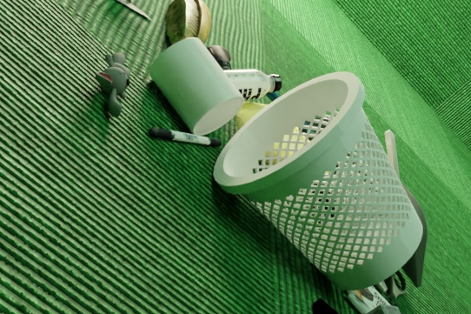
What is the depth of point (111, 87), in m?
0.804
